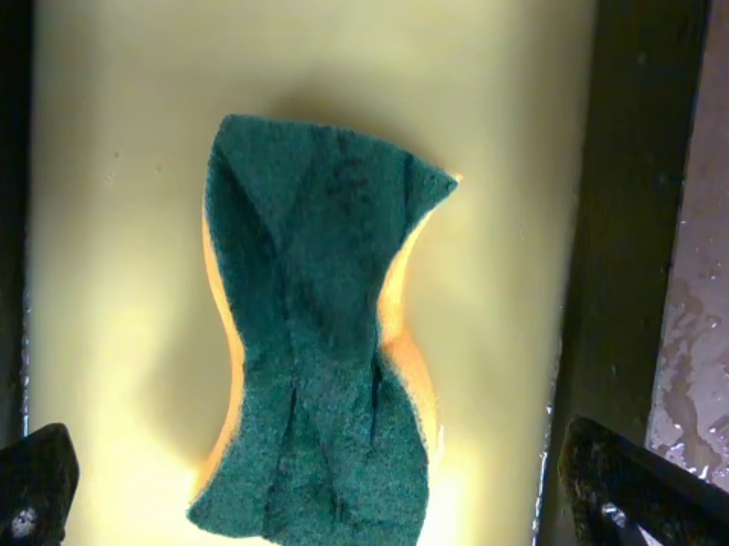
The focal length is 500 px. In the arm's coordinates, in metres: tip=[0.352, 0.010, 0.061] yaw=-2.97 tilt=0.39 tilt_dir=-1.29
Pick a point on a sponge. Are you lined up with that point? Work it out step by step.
Sponge: pixel (322, 196)
Going straight down, the gripper lands at: (323, 395)
Offset right in the picture ≈ -0.001 m
Offset up in the picture ≈ 0.052 m
Picture right, in the arm's axes = (cos(yaw), sin(yaw)) = (cos(-2.97), sin(-2.97)) = (-0.985, -0.171)
Picture up, in the arm's axes = (-sin(yaw), cos(yaw)) = (0.171, -0.985)
Move = offset right · picture right + offset up · picture up = -0.001 · (-0.985, -0.171) + 0.052 · (0.171, -0.985) = (0.010, -0.051) m
Target = tip + move = (0.352, 0.010) + (0.010, -0.051) = (0.362, -0.041) m
Distance to move = √(0.010² + (-0.051)²) = 0.052 m
Lined up (within 0.02 m)? 0.052 ≥ 0.02, so no
